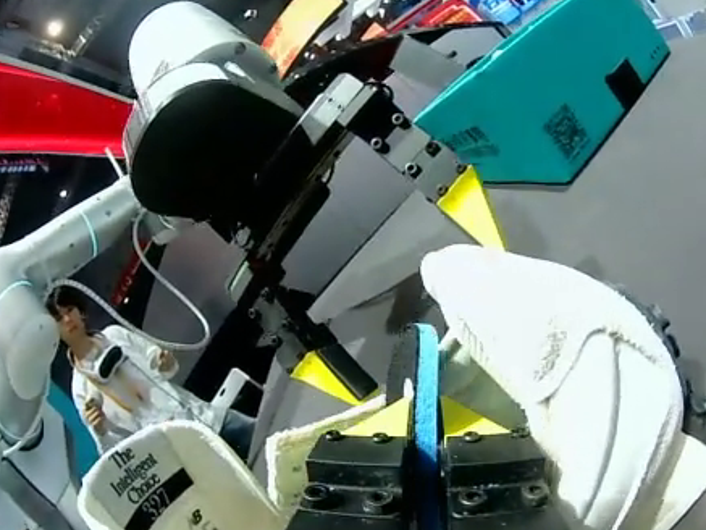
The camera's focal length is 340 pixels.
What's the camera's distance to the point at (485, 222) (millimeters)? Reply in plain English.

Seen from the camera, the point at (485, 222) lies at a depth of 117 millimeters.

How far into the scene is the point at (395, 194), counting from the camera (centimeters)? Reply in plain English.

From where the picture was taken, the point at (395, 194) is about 250.7 centimeters away.

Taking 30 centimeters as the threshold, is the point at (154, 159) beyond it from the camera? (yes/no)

No.

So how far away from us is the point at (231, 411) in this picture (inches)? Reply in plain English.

In this image, the depth of the point at (231, 411) is roughly 48.6 inches.

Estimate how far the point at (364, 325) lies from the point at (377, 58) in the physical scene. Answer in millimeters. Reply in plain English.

The Euclidean distance from the point at (377, 58) to the point at (364, 325) measures 2462 millimeters.

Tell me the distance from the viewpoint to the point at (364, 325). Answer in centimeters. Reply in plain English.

The point at (364, 325) sits 48.9 centimeters from the camera.

